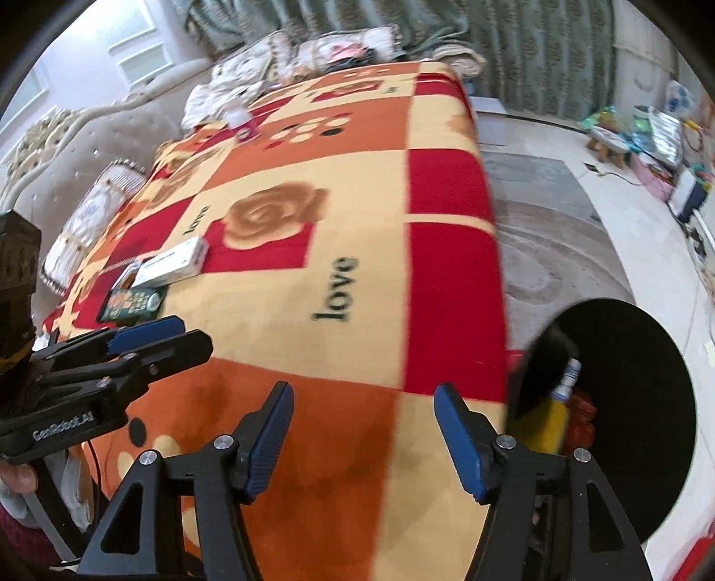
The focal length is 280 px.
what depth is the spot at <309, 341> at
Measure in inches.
7.0

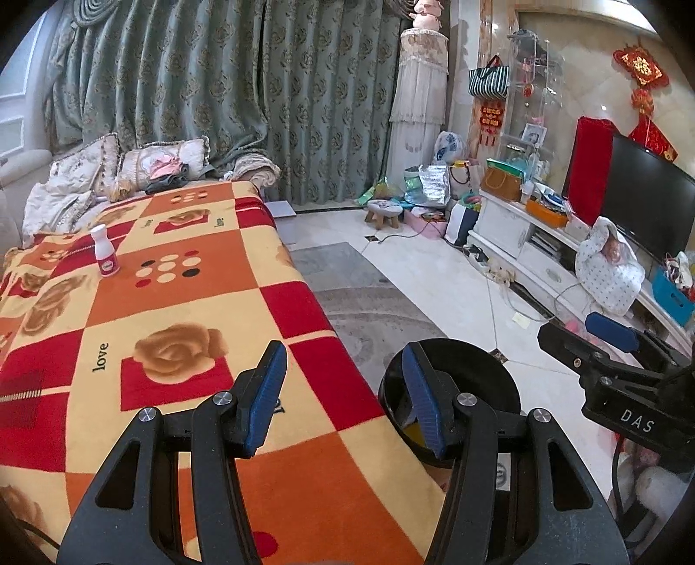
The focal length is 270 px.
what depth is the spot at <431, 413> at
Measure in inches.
3.1

